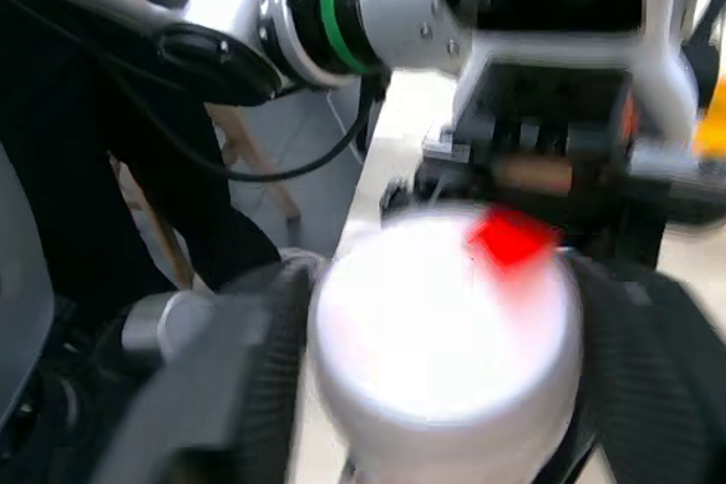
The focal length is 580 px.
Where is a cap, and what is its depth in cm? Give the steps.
Pixel: (446, 360)
Edges: (310, 351), (579, 351)
Size in the image = 579 - 310 = 269 px
Actual size ≈ 4.1 cm
Distance from the camera = focal length * actual size / size in the image = 580 * 4.1 / 269 = 8.8 cm
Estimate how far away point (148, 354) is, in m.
0.426
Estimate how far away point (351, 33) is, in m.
0.230
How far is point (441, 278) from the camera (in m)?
0.093
